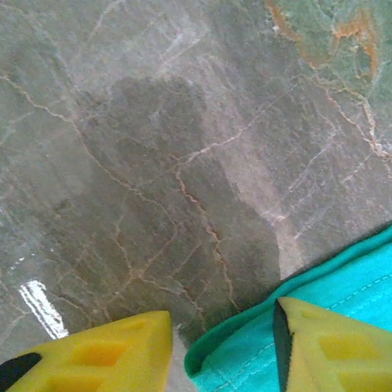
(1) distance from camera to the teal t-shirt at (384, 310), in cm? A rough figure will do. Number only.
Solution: 10
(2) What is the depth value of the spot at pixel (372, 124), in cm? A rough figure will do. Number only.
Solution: 9
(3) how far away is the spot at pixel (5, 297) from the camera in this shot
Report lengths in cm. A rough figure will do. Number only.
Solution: 9
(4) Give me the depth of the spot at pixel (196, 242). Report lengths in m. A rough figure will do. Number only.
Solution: 0.09
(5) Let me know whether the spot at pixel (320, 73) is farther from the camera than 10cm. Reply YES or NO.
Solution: NO
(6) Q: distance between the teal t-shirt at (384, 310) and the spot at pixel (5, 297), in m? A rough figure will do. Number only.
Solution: 0.11
